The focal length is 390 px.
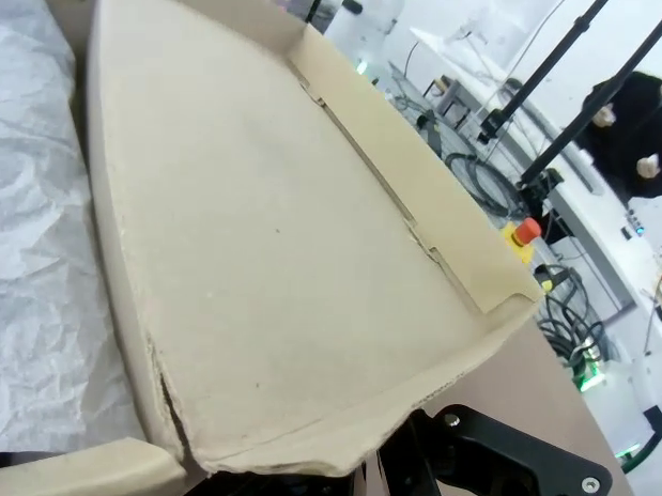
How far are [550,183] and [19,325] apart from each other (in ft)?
3.25

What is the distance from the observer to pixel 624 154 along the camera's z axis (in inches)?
49.77

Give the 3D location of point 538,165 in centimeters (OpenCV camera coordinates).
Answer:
(40.0, -16.5, 66.5)

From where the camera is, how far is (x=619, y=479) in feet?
0.93

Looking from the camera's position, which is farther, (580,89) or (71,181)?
(580,89)

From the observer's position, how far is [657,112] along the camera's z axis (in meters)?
1.16

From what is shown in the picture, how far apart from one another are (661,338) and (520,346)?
70.7cm

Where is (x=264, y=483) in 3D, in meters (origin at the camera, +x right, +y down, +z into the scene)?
(-0.015, 0.053, 0.075)

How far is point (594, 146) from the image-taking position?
1.34m

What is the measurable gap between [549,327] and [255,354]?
1.968ft

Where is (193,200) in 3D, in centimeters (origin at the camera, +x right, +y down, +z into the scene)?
(-5.0, -1.8, 13.5)

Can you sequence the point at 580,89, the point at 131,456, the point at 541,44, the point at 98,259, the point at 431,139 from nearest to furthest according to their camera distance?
the point at 131,456 < the point at 98,259 < the point at 431,139 < the point at 541,44 < the point at 580,89

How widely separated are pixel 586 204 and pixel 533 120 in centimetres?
35.7

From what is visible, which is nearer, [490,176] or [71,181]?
[71,181]

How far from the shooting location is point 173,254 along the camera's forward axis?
0.370 ft

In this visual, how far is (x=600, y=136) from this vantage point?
1.32 metres

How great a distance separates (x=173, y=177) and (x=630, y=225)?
1390mm

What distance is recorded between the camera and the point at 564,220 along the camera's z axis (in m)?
0.84

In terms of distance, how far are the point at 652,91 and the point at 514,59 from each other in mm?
978

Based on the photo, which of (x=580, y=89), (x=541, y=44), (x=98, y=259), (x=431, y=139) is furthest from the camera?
(x=580, y=89)

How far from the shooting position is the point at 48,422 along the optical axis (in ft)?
0.25

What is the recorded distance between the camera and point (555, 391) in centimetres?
31.9

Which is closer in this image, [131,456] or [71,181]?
[131,456]
